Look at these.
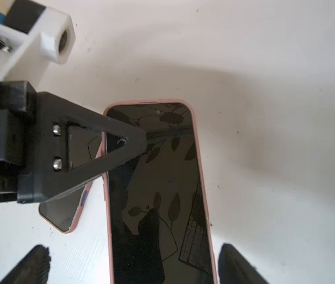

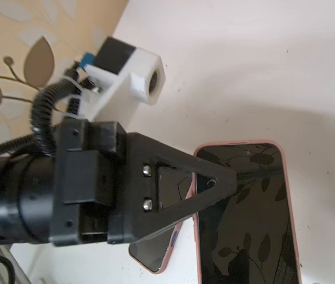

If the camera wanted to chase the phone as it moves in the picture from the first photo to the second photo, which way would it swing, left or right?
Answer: Right
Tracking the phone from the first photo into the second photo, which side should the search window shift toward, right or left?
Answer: Right
